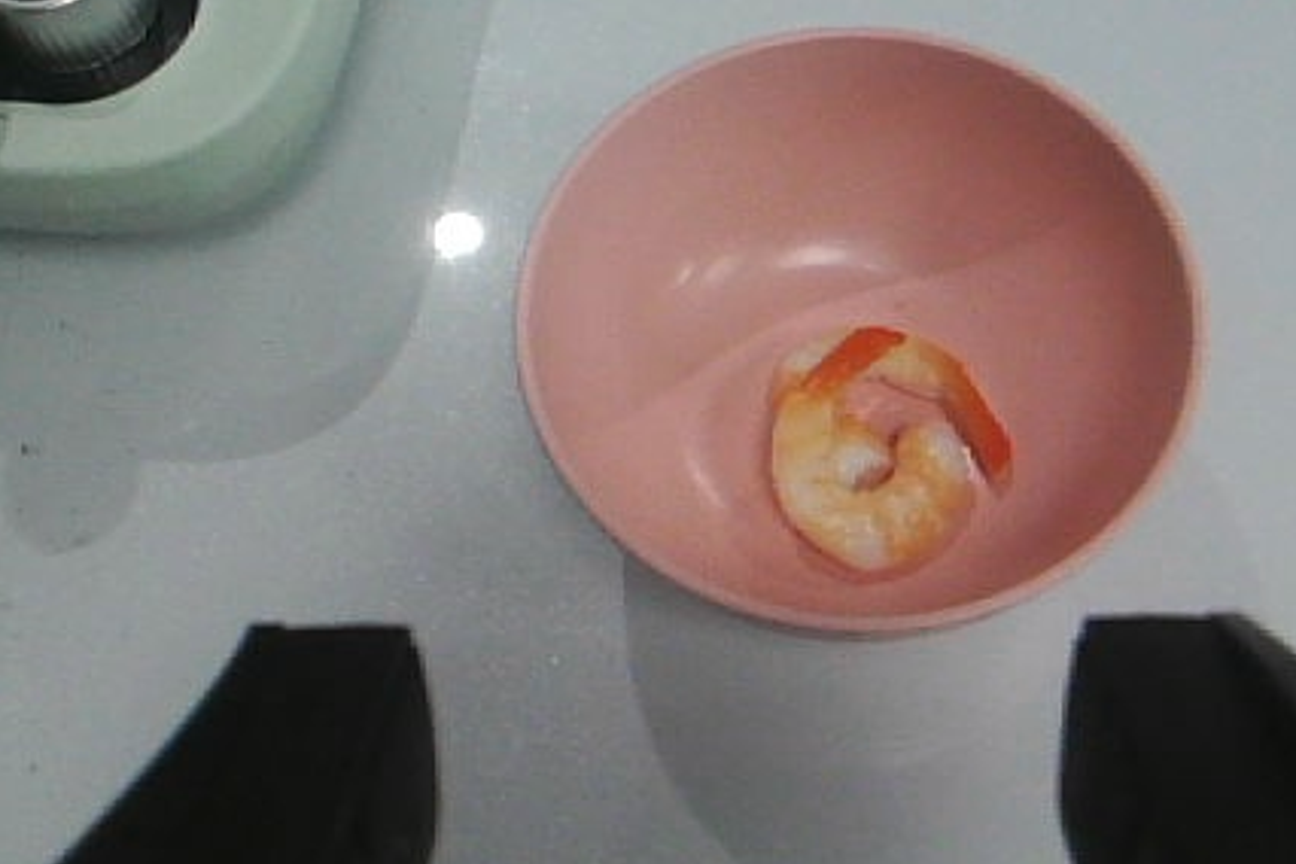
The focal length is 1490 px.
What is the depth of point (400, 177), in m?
0.38
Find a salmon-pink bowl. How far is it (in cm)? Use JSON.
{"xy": [807, 187], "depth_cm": 34.0}
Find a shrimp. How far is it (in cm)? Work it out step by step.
Pixel: (877, 491)
Endpoints: (789, 357), (959, 527)
Apparent size = √((959 - 789)² + (527 - 357)²) = 240 px
Real size ≈ 5.3 cm
Depth = focal length · real size / apparent size = 1490 · 5.3 / 240 = 32.9 cm
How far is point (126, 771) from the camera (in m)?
0.32
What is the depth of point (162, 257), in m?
0.38
